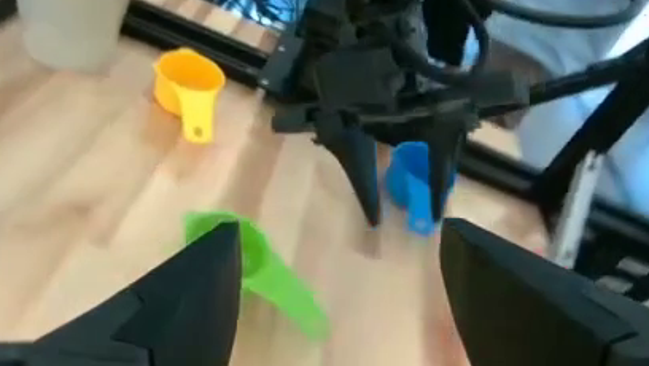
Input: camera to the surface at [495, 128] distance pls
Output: 34.0 inches.
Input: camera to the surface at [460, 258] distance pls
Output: 3.9 inches.
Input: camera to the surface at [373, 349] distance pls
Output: 17.9 inches.
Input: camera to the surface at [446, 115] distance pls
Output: 13.8 inches.
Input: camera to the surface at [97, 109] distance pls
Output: 21.0 inches.
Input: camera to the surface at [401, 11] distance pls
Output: 13.7 inches.
